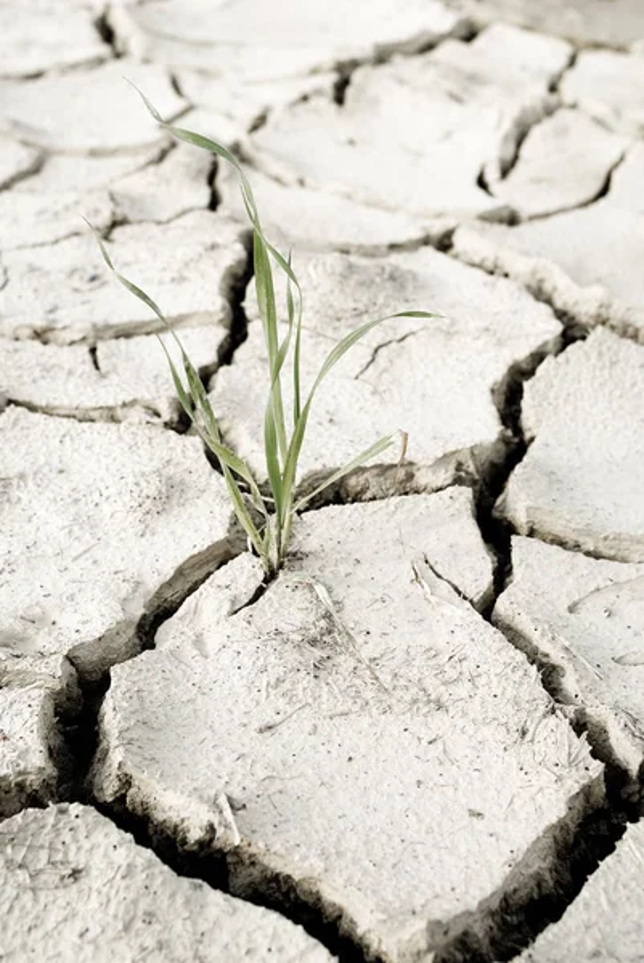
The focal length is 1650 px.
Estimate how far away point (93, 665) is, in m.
0.581
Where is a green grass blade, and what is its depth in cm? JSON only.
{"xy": [270, 345], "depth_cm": 58.0}
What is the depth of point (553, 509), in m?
0.637
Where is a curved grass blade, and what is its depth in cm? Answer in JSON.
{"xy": [199, 405], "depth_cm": 59.1}
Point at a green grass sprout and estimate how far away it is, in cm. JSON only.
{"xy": [283, 357], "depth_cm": 56.5}
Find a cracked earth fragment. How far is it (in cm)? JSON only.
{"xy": [355, 729], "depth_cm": 55.2}
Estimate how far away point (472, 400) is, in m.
0.696
